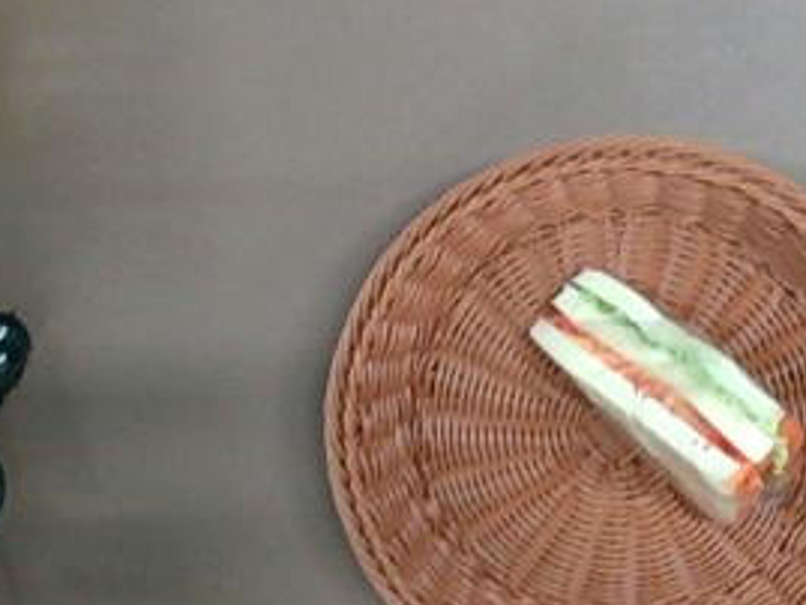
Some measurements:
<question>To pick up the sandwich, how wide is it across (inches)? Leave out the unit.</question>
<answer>2.0</answer>
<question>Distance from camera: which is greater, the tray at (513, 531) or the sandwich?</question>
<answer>tray</answer>
